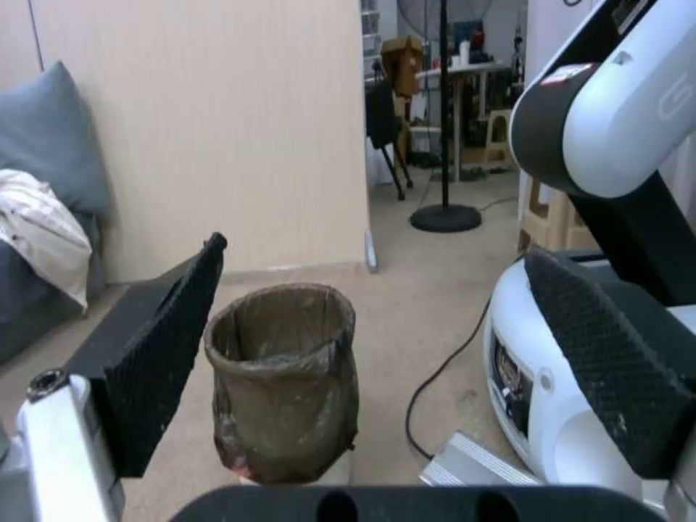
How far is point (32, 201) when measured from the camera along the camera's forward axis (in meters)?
1.262

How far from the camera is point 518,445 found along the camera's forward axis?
0.634m

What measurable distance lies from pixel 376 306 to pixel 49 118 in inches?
54.38

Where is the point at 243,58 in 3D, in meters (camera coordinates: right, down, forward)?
(-0.441, -0.645, 1.470)

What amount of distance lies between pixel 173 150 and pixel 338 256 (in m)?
0.808

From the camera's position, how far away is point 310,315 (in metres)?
0.717

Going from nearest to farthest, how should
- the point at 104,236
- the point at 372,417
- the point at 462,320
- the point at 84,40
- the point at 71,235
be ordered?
the point at 372,417 < the point at 462,320 < the point at 71,235 < the point at 84,40 < the point at 104,236

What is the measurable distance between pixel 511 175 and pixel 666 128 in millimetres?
2880

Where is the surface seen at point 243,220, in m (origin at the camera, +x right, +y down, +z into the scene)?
(-0.483, -0.147, 1.606)

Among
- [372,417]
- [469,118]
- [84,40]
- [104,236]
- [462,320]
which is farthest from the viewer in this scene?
[469,118]

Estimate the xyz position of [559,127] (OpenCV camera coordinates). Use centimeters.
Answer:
(31.1, -15.1, 51.9)

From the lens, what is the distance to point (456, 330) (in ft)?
3.586

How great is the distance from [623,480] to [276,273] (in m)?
1.354

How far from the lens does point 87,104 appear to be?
1489 mm

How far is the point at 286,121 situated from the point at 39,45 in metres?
1.033

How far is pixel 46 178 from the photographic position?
4.472 ft

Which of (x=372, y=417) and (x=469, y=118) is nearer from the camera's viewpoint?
(x=372, y=417)

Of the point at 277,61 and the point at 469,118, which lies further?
the point at 469,118

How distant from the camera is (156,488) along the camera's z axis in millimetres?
679

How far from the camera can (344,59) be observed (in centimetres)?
147.8

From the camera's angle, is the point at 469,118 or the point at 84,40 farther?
the point at 469,118

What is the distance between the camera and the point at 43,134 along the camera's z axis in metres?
1.358

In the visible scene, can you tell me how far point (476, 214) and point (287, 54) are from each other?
1.228 m
